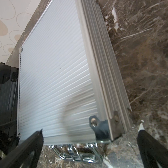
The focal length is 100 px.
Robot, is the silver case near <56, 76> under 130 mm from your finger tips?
yes
